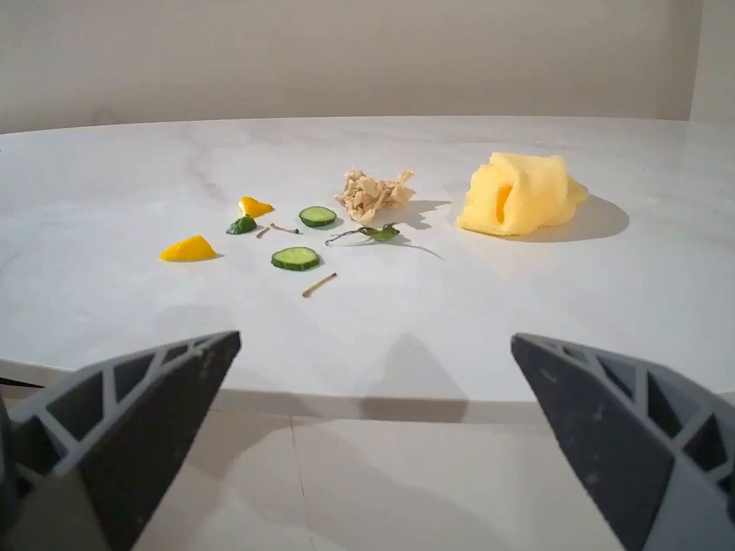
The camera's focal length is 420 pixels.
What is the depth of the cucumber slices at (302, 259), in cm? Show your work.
Actual size: about 3.0 cm
Edge pixels: (271, 259), (321, 259)
Apparent size = 321 - 271 = 50 px
Depth = focal length * actual size / apparent size = 420 * 3.0 / 50 = 25.2 cm
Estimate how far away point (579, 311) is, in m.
0.199
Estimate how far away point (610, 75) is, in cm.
104.9
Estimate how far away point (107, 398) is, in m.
0.067
